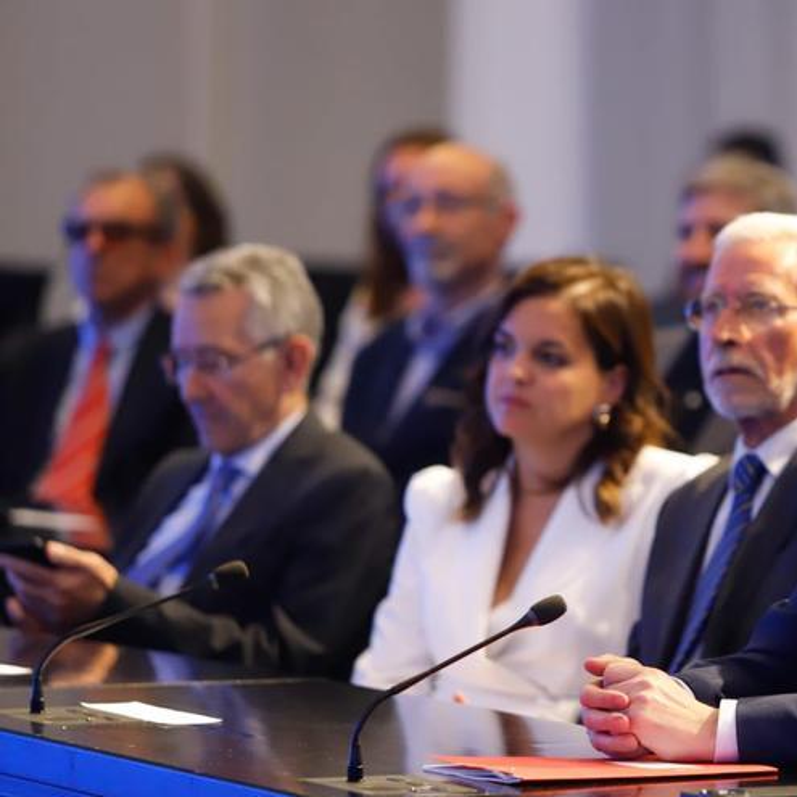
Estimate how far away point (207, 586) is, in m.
7.422
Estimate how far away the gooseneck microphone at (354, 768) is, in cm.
651.2
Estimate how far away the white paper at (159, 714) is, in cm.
700.4
